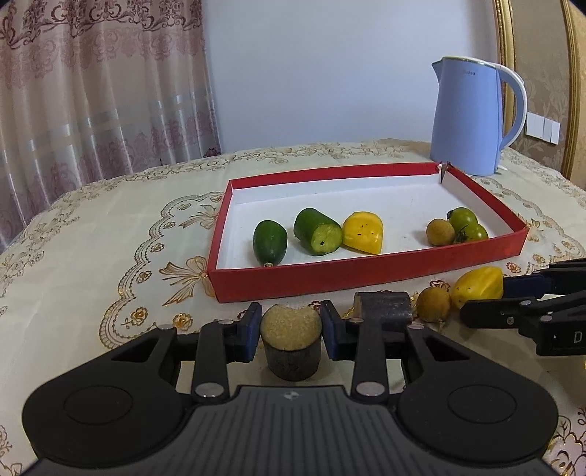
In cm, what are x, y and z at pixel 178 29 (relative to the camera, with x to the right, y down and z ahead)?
(-49.5, -94.1, 85.6)

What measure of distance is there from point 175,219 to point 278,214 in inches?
5.50

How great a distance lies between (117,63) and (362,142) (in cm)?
84.7

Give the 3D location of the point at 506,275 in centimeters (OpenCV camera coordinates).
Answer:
(21.2, 3.2, 20.7)

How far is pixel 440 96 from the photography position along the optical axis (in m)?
0.429

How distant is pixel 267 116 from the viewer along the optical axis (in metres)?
1.152

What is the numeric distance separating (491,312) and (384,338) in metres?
0.095

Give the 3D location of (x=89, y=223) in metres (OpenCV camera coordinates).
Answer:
(-0.332, -0.033, 0.363)

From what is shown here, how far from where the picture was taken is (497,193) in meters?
0.358

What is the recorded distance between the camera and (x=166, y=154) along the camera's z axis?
104.9 centimetres

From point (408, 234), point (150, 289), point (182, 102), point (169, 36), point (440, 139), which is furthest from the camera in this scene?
point (182, 102)

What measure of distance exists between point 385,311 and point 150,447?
14.5cm

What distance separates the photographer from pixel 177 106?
1.022 meters

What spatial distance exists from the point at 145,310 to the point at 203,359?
0.540 feet

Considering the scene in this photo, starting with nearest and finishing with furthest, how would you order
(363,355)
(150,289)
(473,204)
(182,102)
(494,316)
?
(363,355), (494,316), (150,289), (473,204), (182,102)

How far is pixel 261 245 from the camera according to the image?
0.760ft

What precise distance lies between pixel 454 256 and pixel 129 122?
1012 mm

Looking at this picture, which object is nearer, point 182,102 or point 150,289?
point 150,289

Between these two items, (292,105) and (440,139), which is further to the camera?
(292,105)

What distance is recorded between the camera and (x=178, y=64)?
0.941m

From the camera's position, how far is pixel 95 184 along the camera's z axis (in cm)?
53.6

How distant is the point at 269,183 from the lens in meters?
0.352

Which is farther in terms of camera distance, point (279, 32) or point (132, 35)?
point (279, 32)
